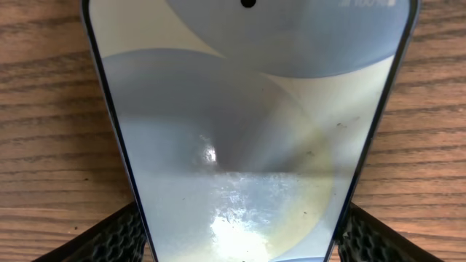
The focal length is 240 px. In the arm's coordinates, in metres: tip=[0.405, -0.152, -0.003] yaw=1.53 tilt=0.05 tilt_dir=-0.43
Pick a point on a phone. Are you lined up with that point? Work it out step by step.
Phone: at (246, 82)
Where the gripper would land: (231, 215)
Gap right in the picture ≈ 0.004 m
Gap up in the picture ≈ 0.057 m
Picture right, in the arm's axes = (cos(yaw), sin(yaw)) = (cos(1.53), sin(1.53)) = (0.041, 0.999)
Picture up, in the arm's axes = (-sin(yaw), cos(yaw)) = (-0.999, 0.041)
Move = gap right · picture right + gap up · picture up = 0.004 · (0.041, 0.999) + 0.057 · (-0.999, 0.041) = (-0.057, 0.006) m
Goal = tip + move = (0.405, -0.152) + (-0.057, 0.006) = (0.348, -0.146) m
Length of the move = √((-0.057)² + 0.006²) = 0.057 m
Lined up (within 0.02 m)? 0.057 ≥ 0.02, so no
